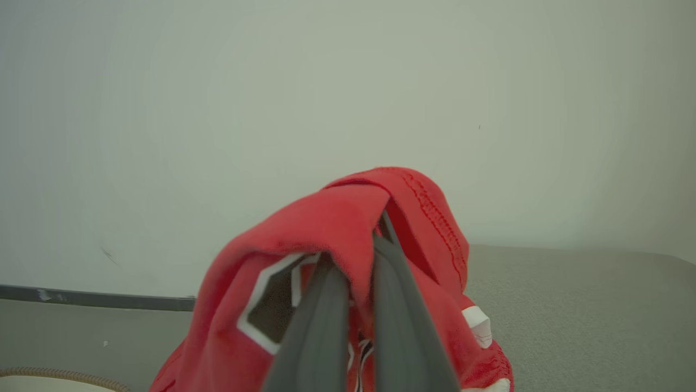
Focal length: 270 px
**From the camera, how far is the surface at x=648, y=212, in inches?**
26.8 in.

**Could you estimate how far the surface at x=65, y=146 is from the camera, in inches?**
20.9 in.

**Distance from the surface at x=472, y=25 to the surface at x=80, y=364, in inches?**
41.7 in.

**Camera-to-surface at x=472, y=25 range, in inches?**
18.6 in.

